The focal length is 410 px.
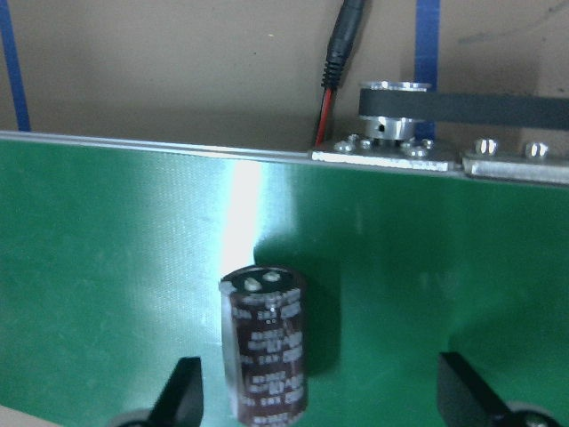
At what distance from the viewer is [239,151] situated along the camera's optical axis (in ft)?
0.52

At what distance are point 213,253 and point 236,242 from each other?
0.47 inches

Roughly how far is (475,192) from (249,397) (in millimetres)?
103

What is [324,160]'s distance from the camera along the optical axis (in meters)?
0.14

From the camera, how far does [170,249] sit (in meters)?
0.17

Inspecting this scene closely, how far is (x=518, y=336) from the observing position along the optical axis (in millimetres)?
136

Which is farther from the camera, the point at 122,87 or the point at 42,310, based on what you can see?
the point at 122,87

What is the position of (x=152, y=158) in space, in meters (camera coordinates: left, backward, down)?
(0.054, -0.161, -0.020)

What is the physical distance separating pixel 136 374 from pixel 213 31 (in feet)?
0.57

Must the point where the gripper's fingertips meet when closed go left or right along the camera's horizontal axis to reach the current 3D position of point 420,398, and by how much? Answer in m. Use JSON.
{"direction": "right", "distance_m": 0.038}

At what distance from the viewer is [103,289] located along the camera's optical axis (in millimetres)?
185

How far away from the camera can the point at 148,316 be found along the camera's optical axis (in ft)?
0.59

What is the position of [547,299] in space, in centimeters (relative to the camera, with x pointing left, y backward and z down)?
(-8.2, -13.1, 2.8)

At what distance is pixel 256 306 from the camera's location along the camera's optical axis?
13.4 centimetres

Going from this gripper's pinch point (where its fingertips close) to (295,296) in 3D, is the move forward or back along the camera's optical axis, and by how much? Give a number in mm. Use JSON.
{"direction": "back", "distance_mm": 21}

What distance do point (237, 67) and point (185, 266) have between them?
0.11 m

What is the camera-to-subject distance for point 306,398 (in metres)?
0.15

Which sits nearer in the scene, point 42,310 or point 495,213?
point 495,213

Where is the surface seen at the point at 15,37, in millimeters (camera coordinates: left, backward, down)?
(167, -247, -105)

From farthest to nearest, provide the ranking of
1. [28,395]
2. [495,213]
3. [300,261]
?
1. [28,395]
2. [300,261]
3. [495,213]

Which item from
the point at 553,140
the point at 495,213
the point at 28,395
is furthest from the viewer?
the point at 28,395

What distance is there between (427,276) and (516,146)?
8.9cm

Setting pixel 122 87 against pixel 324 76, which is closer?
pixel 324 76

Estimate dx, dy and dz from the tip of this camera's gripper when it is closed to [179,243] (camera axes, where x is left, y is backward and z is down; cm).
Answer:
(5.6, -0.8, -4.7)

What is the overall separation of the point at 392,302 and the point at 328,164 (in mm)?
54

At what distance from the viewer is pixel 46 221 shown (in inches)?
7.29

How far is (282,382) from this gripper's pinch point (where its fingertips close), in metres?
0.02
